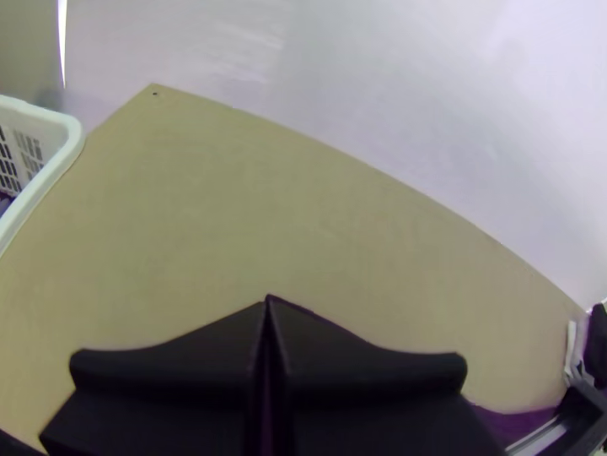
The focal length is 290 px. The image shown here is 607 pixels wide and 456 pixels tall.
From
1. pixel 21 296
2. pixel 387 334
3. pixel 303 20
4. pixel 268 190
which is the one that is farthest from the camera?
pixel 303 20

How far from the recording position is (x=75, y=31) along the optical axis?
36.6 centimetres

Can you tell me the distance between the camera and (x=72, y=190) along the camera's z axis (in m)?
0.202

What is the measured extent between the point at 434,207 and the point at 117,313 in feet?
1.299

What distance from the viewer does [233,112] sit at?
0.341m

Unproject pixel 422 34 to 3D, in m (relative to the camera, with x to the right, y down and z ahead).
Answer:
(0.182, -0.277, 0.327)

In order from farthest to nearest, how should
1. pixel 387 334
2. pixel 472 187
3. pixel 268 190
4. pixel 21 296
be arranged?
pixel 472 187 > pixel 268 190 > pixel 387 334 > pixel 21 296

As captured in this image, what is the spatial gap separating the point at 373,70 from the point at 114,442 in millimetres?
474

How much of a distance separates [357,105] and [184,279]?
0.382 metres

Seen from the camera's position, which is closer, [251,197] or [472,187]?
[251,197]

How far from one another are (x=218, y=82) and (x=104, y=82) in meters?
0.282

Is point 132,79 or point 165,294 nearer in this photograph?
point 165,294

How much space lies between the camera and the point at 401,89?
1.327ft

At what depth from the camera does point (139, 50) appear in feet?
1.335

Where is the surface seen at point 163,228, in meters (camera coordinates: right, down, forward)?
(-0.115, 0.000, 0.221)

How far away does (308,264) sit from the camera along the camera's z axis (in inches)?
10.04

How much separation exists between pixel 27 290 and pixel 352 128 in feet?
1.623

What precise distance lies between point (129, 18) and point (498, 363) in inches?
30.90

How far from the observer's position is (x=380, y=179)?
370mm

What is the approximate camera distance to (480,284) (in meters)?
0.338

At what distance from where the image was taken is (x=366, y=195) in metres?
0.340

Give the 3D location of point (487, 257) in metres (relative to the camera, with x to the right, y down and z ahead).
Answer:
(0.285, 0.042, 0.381)

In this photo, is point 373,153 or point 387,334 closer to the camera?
point 387,334
